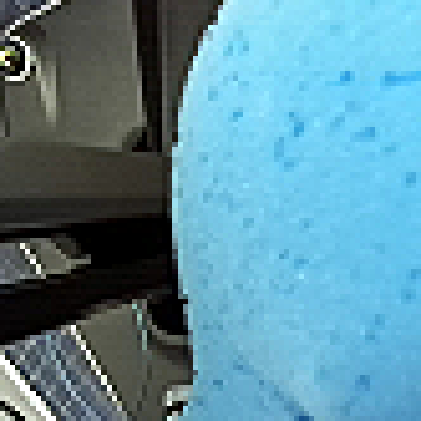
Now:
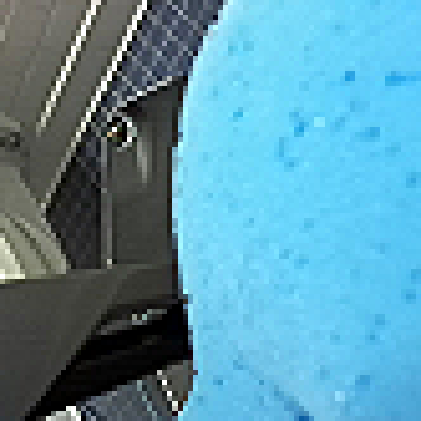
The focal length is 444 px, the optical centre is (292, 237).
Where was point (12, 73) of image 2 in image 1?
out of view
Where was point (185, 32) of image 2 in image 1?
out of view
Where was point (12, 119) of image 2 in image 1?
out of view
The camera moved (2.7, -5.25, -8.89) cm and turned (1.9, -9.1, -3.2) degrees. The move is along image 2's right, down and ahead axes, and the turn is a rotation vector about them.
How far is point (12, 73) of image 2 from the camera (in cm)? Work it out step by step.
Same point in image 1: out of view, so can't triangulate
Depth by eye ≈ 90.7 cm
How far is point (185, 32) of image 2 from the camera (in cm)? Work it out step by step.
Same point in image 1: out of view, so can't triangulate
Depth by eye ≈ 96.4 cm
